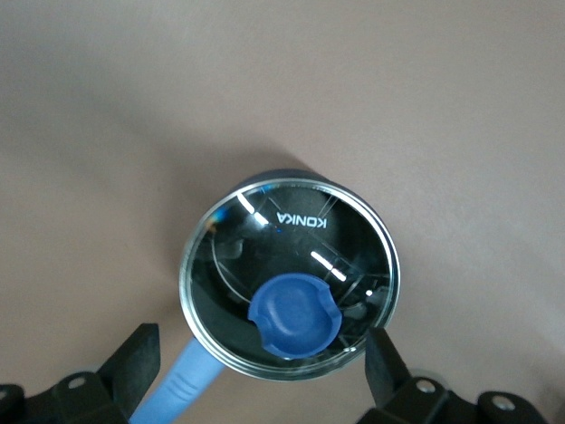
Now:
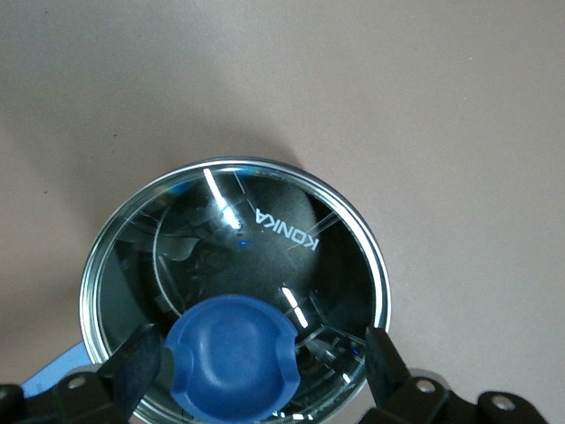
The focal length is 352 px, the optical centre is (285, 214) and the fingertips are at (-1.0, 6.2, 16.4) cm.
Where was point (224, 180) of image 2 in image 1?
[249, 199]
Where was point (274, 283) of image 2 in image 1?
[306, 258]
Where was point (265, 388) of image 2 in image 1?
[321, 326]
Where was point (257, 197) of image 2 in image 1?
[275, 205]
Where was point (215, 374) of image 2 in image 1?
[286, 327]
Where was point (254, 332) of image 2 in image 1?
[302, 294]
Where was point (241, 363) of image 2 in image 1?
[301, 316]
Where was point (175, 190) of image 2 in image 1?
[218, 219]
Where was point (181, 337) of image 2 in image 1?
[257, 311]
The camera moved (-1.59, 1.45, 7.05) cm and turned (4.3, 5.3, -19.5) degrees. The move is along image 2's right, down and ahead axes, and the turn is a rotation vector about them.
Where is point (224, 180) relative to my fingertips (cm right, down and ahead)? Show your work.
In image 1: (249, 199)
Lens distortion: small
Corrected for the turn = (249, 199) rotated by (-4.3, -5.3, 19.5) degrees = (219, 208)
Disparity in y = 208 - 180 = 28 px
Pixels from centre = 208 - 214 = -6 px
Depth = (focal length * move down - pixels from centre * move ahead) / disparity = (352 * 1.45 - (-6) * 7.05) / 28 = (510.4 - (-42.3)) / 28 = 552.7 / 28 = 19.7 cm
Right of the camera = (x - centre x) * depth / focal length = (224 - 285) * 19.7 / 352 = -3.4 cm
Down from the camera = (y - centre y) * depth / focal length = (180 - 214) * 19.7 / 352 = -1.9 cm
From the fingertips = (right, down, depth) - fingertips = (-3.4, -1.9, 19.7) - (-1.0, 6.2, 16.4) = (-2.4, -8.1, 3.3) cm
Between the fingers? no
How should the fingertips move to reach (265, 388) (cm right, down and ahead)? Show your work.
In image 1: (321, 326)
Lens distortion: small
Corrected for the turn = (321, 326) rotated by (-4.3, -5.3, 19.5) degrees = (244, 356)
Disparity in y = 356 - 388 = -32 px
Pixels from centre = 356 - 214 = 142 px
Depth = (focal length * move down - pixels from centre * move ahead) / disparity = (352 * 1.45 - 142 * 7.05) / (-32) = (510.4 - 1001.1) / (-32) = -490.7 / (-32) = 15.3 cm
Right of the camera = (x - centre x) * depth / focal length = (265 - 285) * 15.3 / 352 = -0.9 cm
Down from the camera = (y - centre y) * depth / focal length = (388 - 214) * 15.3 / 352 = 7.6 cm
From the fingertips = (right, down, depth) - fingertips = (-0.9, 7.6, 15.3) - (-1.0, 6.2, 16.4) = (0.1, 1.4, -1.1) cm
Between the fingers? maybe
